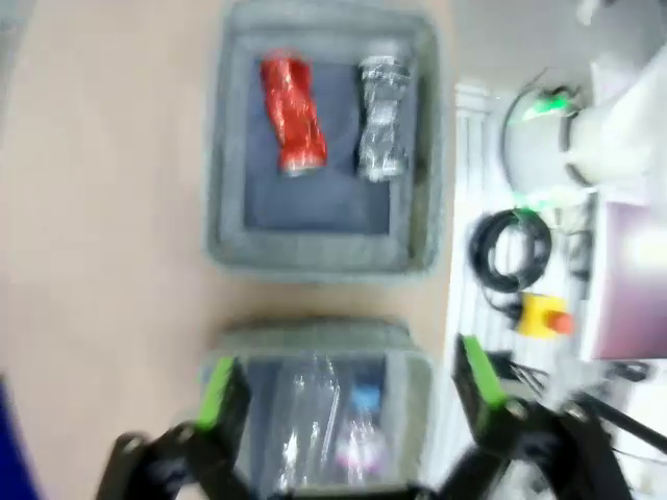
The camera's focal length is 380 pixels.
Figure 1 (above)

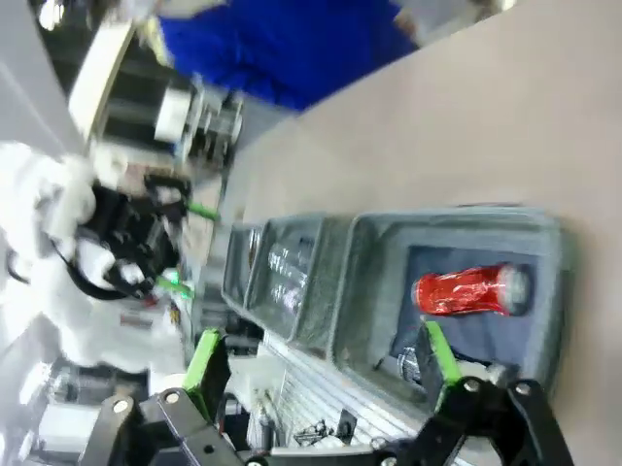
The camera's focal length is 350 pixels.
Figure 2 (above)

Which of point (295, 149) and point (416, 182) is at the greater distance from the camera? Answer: point (295, 149)
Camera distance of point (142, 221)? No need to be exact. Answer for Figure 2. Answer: approx. 37 centimetres
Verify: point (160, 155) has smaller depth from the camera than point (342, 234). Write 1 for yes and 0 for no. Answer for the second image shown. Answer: 0
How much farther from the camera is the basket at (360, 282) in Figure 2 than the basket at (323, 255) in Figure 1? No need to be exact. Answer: 9 centimetres
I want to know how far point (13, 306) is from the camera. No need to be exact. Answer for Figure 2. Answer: approx. 267 centimetres
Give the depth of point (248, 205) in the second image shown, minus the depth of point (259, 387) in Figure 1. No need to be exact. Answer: 79 centimetres
